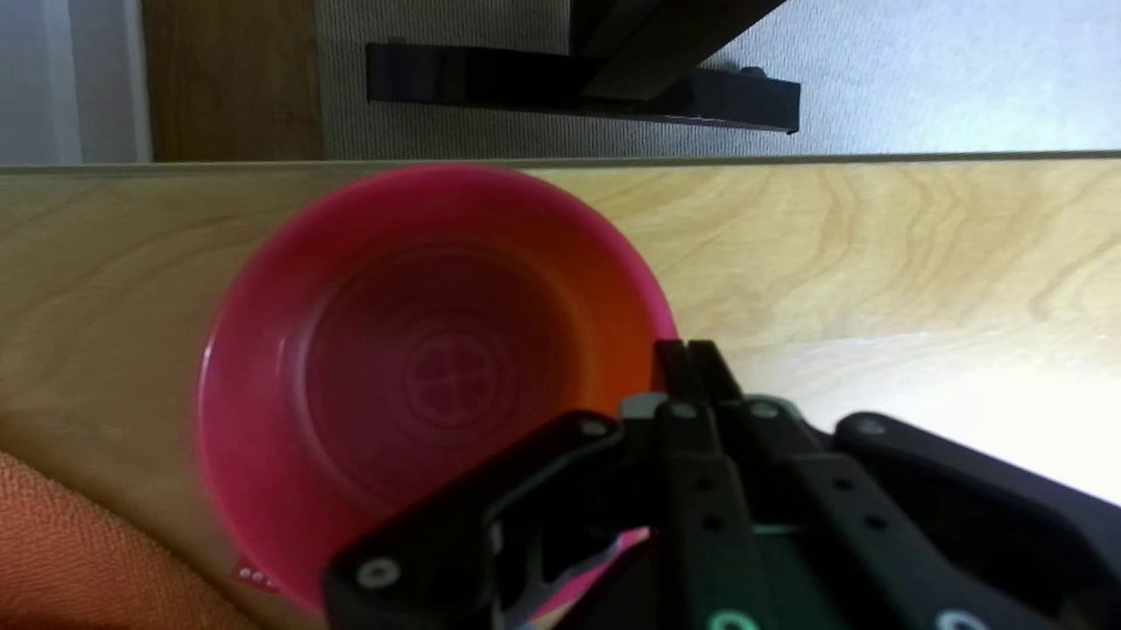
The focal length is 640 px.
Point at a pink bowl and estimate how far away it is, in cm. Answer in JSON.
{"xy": [455, 377], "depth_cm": 19.1}
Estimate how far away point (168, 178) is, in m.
0.19
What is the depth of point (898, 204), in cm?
24.5
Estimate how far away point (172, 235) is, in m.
0.19
